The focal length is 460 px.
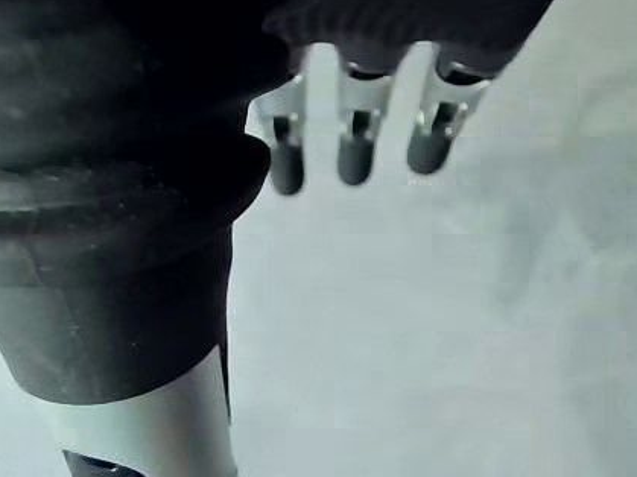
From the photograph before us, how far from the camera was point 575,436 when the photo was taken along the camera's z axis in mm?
348

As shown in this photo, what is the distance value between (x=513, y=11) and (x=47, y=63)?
0.080m

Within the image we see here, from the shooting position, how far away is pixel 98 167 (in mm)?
51

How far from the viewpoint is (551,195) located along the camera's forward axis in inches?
14.99

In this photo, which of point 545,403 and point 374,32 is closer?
point 374,32

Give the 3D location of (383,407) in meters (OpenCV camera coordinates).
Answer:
(0.044, 0.114, 0.312)

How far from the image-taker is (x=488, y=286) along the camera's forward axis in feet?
1.149

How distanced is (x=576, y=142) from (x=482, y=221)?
12.6 centimetres

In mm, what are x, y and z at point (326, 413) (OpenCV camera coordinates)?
(5, 114, 301)

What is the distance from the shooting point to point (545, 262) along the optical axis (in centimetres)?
36.8

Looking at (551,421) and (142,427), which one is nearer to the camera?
(142,427)

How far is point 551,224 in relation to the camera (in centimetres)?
37.6

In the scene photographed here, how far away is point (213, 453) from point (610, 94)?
0.472m

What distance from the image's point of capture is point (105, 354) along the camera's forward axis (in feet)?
0.206

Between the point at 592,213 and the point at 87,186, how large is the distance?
1.396ft

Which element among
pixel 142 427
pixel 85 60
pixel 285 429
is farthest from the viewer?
pixel 285 429

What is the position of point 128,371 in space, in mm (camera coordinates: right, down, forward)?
(-27, 19, 66)

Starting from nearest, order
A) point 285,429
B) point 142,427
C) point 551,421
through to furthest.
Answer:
point 142,427, point 285,429, point 551,421

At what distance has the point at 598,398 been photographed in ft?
1.179

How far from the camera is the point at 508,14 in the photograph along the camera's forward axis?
0.283 feet

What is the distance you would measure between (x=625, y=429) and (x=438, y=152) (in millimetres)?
314

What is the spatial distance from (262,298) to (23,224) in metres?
0.255
